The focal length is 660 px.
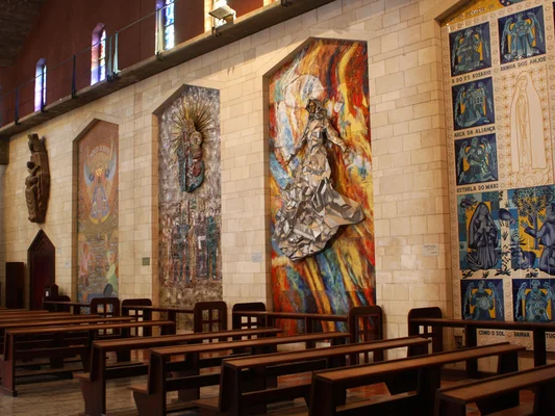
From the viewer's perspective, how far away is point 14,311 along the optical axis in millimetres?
10880

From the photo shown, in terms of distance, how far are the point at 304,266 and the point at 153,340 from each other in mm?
4186

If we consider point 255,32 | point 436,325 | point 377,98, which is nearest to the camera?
point 436,325

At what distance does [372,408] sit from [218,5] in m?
8.22

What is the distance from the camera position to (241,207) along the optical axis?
11179mm

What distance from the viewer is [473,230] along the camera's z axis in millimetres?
8155

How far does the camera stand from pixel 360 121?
31.1 feet

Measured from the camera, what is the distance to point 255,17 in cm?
1052

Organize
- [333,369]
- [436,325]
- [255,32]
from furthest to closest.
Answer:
[255,32]
[436,325]
[333,369]

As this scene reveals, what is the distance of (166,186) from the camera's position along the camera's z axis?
43.0ft

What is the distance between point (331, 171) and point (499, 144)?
2.63 m

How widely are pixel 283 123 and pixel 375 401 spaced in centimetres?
703

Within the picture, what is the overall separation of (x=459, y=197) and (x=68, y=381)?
5.35m

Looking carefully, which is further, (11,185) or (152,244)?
(11,185)

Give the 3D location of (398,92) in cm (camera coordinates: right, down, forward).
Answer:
(163, -157, 888)

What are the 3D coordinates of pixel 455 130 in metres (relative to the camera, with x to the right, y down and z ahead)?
(2.27, -0.99, 8.39)

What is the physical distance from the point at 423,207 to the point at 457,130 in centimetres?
107

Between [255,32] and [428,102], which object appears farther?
[255,32]

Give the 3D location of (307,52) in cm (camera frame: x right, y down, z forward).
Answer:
(48, -247, 1041)

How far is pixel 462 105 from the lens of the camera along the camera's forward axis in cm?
836

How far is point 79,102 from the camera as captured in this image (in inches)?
615

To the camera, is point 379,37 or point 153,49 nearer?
point 379,37

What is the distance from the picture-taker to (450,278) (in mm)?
8252
